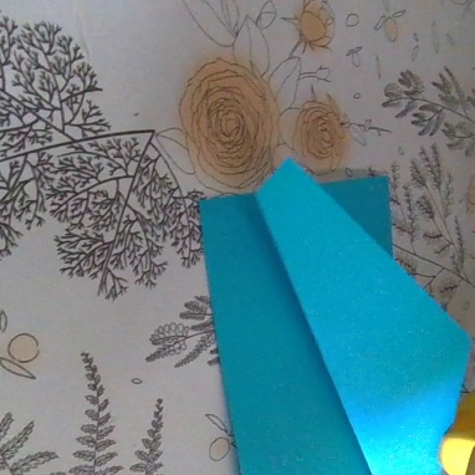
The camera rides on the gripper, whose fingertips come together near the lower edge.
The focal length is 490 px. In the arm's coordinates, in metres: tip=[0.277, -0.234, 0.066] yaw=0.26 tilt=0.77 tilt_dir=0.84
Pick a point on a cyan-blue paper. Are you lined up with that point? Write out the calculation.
Cyan-blue paper: at (342, 362)
Spot straight below the gripper: (105, 413)
Gap right in the image ≈ 0.085 m
Gap up in the image ≈ 0.005 m
Image right, in the arm's axes = (cos(yaw), sin(yaw)) = (cos(0.26), sin(0.26)) = (0.966, 0.257)
Image up, in the arm's axes = (-sin(yaw), cos(yaw)) = (-0.257, 0.966)
Move = gap right × image right + gap up × image up = 0.085 × (0.966, 0.257) + 0.005 × (-0.257, 0.966) = (0.081, 0.027) m
Target = tip + move = (0.277, -0.234) + (0.081, 0.027) = (0.358, -0.207) m
Length of the move = √(0.081² + 0.027²) = 0.085 m
Lined up (within 0.02 m)? 0.085 ≥ 0.02, so no
